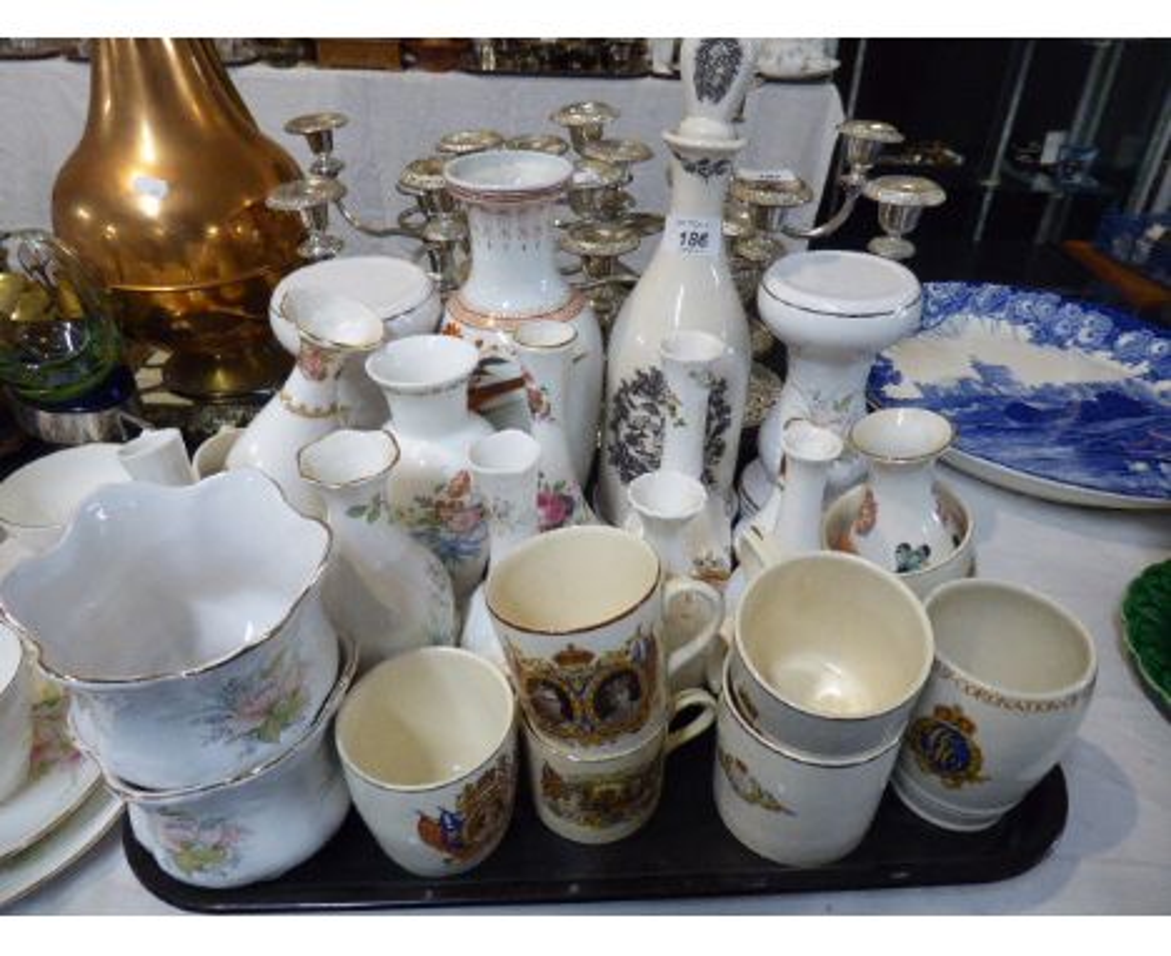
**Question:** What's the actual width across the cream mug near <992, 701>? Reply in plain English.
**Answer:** The width of the cream mug near <992, 701> is 72 mm.

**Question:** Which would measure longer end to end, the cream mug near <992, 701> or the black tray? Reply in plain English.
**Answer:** Physically, out of the black tray and the cream mug near <992, 701>, the larger is the black tray.

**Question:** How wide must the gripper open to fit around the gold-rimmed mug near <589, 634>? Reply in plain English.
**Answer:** To fit around the gold-rimmed mug near <589, 634>, the fingers should spread 96 mm.

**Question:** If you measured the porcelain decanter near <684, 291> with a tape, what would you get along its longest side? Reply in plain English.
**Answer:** The overall length of the porcelain decanter near <684, 291> works out to 266 mm.

